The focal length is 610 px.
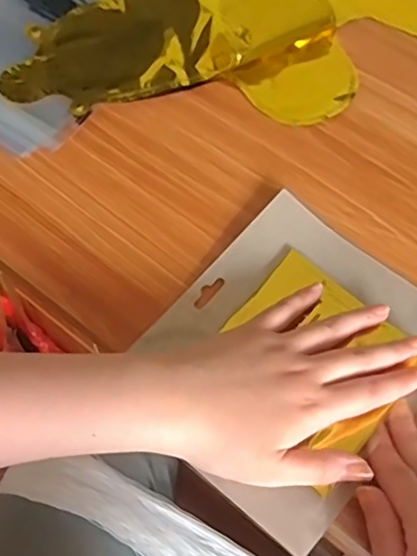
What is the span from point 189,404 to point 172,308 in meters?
0.09

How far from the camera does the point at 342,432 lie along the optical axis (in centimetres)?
36.6

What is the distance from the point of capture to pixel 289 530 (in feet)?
1.13

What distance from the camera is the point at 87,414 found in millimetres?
318

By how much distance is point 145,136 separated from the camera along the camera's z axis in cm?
47.9

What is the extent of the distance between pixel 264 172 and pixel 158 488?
31.7cm

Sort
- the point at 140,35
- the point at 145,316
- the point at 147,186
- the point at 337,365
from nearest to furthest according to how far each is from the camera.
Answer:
the point at 337,365
the point at 145,316
the point at 147,186
the point at 140,35

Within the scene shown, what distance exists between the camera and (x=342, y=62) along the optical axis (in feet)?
1.68

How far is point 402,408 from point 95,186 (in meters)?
0.27

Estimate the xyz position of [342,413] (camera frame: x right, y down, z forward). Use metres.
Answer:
(0.078, 0.079, 0.351)

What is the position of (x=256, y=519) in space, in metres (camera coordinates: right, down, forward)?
(0.028, 0.142, 0.347)

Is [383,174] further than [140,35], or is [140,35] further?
[140,35]

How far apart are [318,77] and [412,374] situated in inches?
10.04

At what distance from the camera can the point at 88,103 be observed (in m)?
0.48

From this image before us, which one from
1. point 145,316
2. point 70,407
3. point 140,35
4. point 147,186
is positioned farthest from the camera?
point 140,35

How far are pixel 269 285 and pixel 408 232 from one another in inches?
4.33

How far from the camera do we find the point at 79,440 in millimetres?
318

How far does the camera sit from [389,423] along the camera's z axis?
1.211ft

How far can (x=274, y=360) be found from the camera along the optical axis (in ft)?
1.17

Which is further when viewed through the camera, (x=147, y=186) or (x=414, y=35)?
(x=414, y=35)

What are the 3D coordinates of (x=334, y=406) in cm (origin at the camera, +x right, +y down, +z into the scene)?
(7.3, 7.5, 34.9)

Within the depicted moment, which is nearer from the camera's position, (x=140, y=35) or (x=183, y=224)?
(x=183, y=224)

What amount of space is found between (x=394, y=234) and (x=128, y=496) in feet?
1.05
